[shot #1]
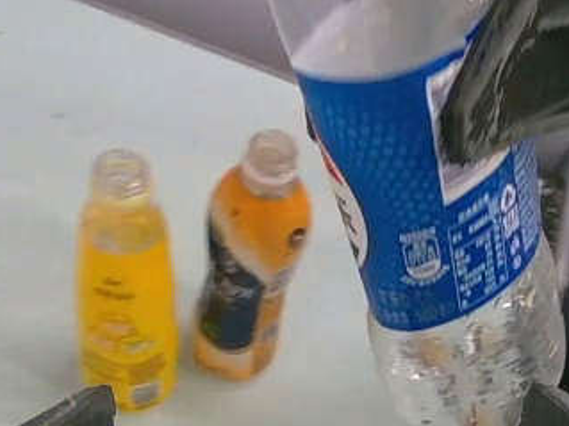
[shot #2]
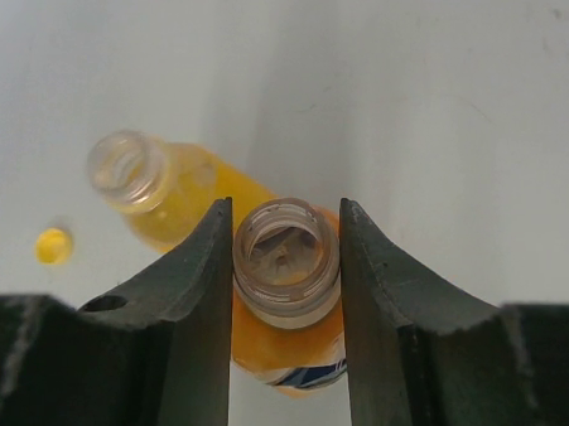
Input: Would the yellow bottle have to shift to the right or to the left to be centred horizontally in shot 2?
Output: right
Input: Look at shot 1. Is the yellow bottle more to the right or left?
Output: left
